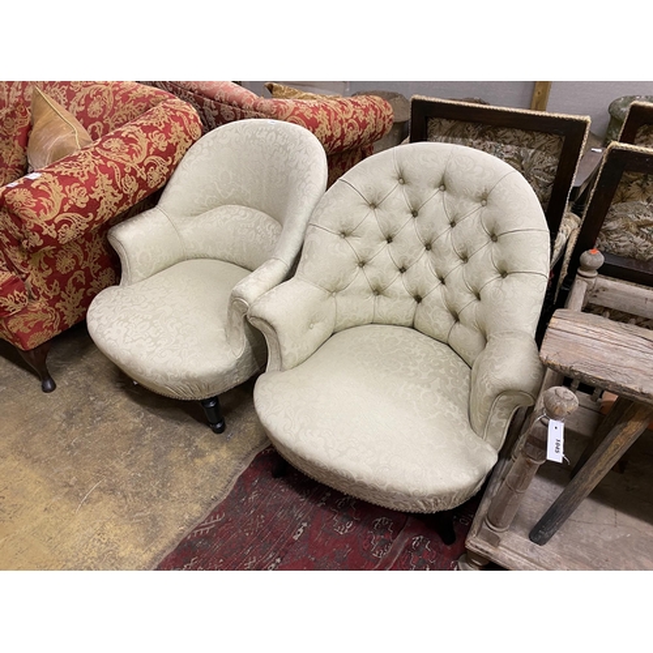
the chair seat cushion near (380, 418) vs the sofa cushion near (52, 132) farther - The sofa cushion.
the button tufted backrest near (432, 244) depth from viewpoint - 1.81 m.
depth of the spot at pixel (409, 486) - 1.53 m.
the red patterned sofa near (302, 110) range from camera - 2.19 m.
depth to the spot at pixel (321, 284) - 1.84 m.
